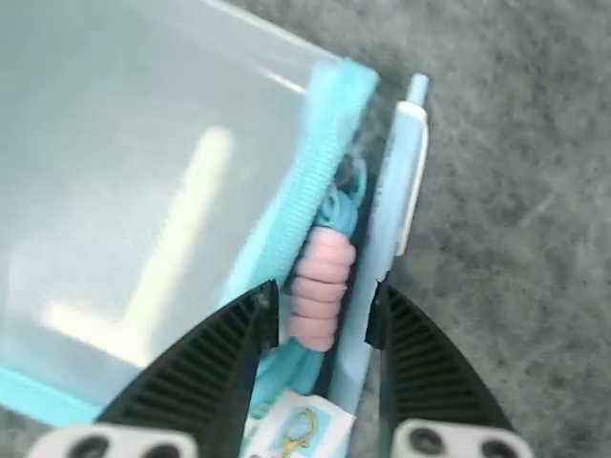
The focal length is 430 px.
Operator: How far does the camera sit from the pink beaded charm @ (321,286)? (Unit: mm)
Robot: 135
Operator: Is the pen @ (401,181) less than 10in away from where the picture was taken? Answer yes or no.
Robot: yes
